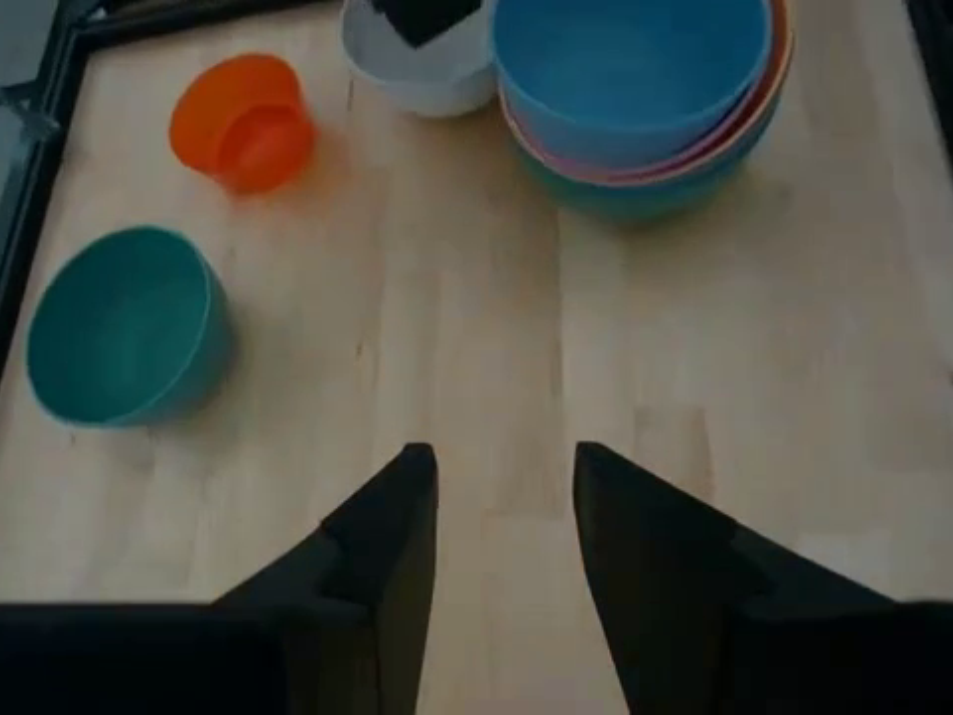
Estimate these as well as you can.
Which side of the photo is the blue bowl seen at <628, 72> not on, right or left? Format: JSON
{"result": "left"}
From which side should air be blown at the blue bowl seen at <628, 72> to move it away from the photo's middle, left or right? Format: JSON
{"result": "left"}
